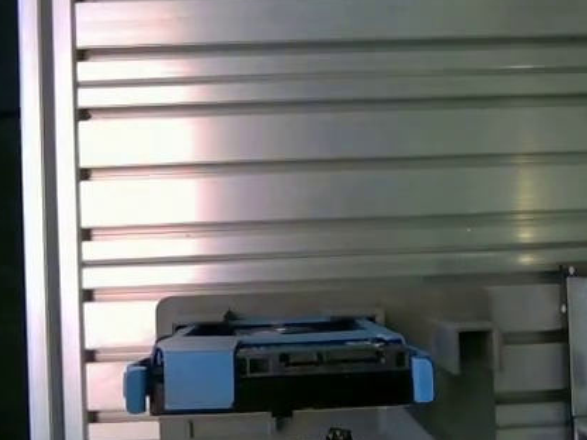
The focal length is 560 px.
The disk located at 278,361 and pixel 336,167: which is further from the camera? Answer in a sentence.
In this photo, of the disk located at 278,361 and pixel 336,167, the more distant one is pixel 336,167.

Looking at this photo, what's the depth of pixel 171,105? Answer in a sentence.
The range from the camera to pixel 171,105 is 37 cm.

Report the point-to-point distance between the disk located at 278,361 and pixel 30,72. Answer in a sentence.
The vector from the disk located at 278,361 to pixel 30,72 has a length of 28 cm.

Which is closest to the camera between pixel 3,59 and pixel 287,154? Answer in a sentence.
Of pixel 3,59 and pixel 287,154, the shallower in depth is pixel 287,154.

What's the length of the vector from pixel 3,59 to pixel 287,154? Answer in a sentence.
Taking depth into account, pixel 3,59 and pixel 287,154 are 107 cm apart.

